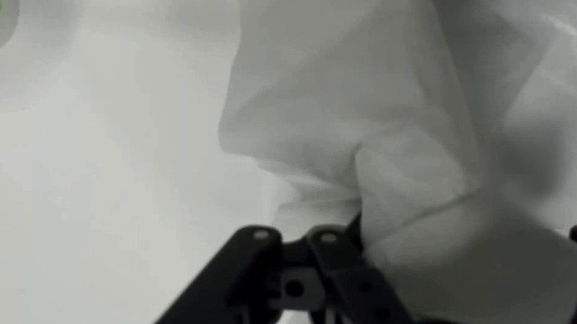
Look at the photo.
Prompt: Is point (x=89, y=183) nearer to the point the photo was taken from than point (x=552, y=128)? Return a boolean.
Response: False

Prompt: Tell me how far it is between point (x=552, y=128) and the napkin at (x=335, y=57). No need to be exact.
Response: Around 77 millimeters.

Prompt: Quick one: depth of the napkin at (x=335, y=57)? No need to be exact.
Response: About 146 millimeters.

Prompt: Give the depth of point (x=426, y=105) relative to the camera. No need to be exact.
Response: 137 millimeters.

Prompt: If I'm looking through this camera, how far away is point (x=496, y=220)? No need to be exact.
Response: About 120 millimeters.

Prompt: Check if point (x=488, y=130) is closer to camera than point (x=196, y=162). Return a boolean.
Response: True

